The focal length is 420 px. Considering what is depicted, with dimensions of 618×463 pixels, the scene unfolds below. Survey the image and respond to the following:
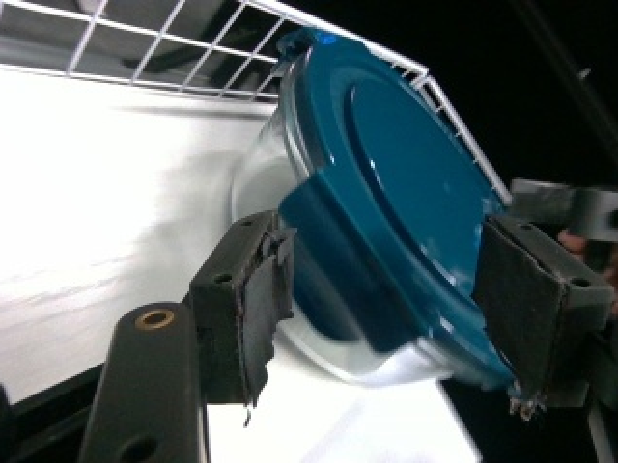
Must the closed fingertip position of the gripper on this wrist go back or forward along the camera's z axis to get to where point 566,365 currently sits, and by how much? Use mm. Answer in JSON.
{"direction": "back", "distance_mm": 40}

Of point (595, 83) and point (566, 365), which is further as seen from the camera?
point (595, 83)

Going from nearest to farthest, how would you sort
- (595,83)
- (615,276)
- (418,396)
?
(615,276) < (418,396) < (595,83)

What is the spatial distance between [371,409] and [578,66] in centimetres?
93.9

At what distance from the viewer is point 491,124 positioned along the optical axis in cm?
107.4

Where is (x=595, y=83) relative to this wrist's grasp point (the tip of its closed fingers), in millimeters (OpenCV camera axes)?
(647, -351, 804)

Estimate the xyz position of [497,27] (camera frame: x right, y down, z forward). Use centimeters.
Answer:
(47.6, -51.5, 101.8)

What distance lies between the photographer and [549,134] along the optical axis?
0.993m

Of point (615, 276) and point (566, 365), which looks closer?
point (566, 365)

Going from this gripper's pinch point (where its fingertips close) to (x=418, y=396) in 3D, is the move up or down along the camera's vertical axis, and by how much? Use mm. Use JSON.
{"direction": "down", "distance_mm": 207}

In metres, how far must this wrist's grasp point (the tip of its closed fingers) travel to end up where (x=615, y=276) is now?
0.236

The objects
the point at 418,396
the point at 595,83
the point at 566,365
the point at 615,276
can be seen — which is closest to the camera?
the point at 566,365

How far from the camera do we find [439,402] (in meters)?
0.560

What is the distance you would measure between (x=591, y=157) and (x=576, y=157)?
0.108ft

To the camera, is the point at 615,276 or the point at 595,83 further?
the point at 595,83

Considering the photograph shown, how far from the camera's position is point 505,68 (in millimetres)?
1027

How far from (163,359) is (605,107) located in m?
1.150

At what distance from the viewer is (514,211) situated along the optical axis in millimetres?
235

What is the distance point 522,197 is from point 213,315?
21.6 centimetres

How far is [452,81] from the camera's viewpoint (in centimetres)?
111.1

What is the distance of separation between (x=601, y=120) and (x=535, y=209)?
90.5 cm

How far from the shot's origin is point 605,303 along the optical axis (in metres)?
0.067

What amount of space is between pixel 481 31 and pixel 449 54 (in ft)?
0.318

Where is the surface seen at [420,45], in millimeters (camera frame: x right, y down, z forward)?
(310, -518, 1141)

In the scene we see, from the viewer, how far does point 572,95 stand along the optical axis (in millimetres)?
940

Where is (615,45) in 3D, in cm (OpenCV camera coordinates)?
(68.8, -41.9, 88.3)

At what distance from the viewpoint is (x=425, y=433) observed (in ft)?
1.669
